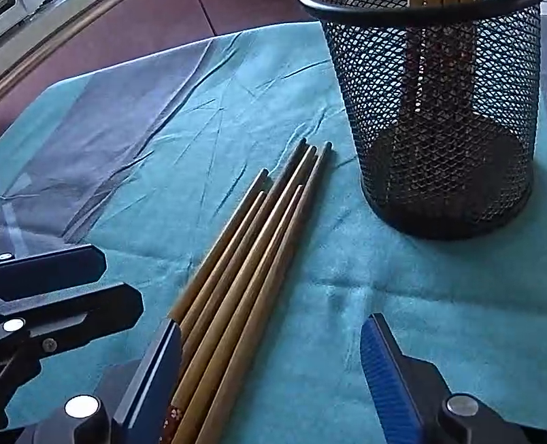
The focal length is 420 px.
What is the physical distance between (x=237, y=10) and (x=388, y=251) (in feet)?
3.985

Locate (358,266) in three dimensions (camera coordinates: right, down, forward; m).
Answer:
(0.034, 0.018, 0.163)

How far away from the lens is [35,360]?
0.356 feet

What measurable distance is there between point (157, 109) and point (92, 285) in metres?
0.165

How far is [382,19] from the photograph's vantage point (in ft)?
0.320

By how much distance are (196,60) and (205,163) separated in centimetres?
14.7

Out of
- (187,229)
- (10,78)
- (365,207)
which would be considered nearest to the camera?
(365,207)

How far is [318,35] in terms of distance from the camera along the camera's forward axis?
0.302 m

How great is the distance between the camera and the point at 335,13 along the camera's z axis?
0.107m

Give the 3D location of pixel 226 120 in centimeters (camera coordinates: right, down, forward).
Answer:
(-3.0, -6.6, 26.8)

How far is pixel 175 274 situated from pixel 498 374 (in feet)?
0.473

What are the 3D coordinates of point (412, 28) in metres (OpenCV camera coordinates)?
(0.037, -0.051, 0.098)

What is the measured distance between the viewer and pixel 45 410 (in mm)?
159

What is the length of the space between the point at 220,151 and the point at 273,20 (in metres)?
1.325

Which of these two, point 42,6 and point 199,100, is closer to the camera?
point 199,100

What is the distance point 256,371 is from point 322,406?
0.029 meters

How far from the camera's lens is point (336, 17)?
107 millimetres

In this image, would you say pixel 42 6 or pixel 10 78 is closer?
pixel 10 78

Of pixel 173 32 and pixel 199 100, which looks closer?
pixel 199 100

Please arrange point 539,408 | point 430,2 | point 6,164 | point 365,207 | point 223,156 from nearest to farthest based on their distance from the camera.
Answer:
point 539,408, point 430,2, point 365,207, point 223,156, point 6,164

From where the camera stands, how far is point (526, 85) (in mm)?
113

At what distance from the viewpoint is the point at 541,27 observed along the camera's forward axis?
0.220 m

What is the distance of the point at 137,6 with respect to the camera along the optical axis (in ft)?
2.678
